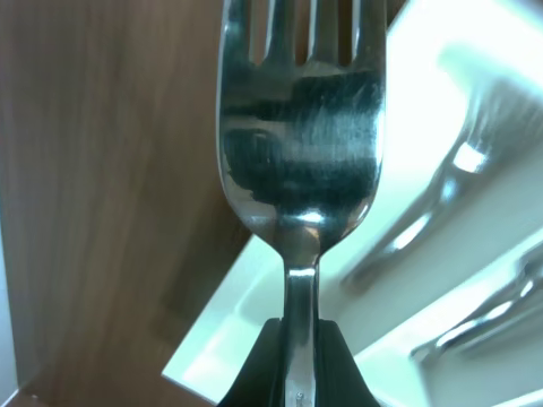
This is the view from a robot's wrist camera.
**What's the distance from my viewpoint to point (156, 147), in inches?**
11.4 in

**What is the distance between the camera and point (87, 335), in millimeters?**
542 mm

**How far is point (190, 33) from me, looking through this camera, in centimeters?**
22.7 cm

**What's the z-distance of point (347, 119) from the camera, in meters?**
0.068 m

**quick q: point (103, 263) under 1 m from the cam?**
yes

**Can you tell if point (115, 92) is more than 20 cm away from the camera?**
yes

